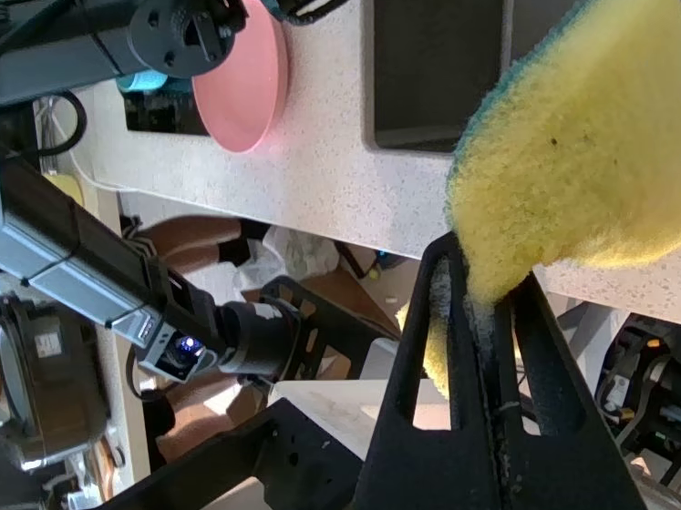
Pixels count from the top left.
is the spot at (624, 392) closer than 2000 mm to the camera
Yes
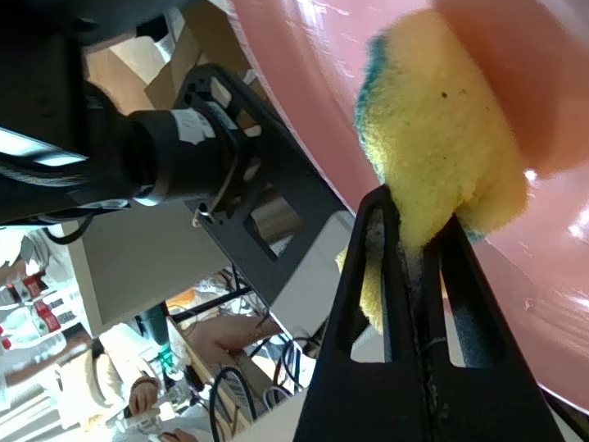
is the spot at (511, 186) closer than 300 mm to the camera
Yes
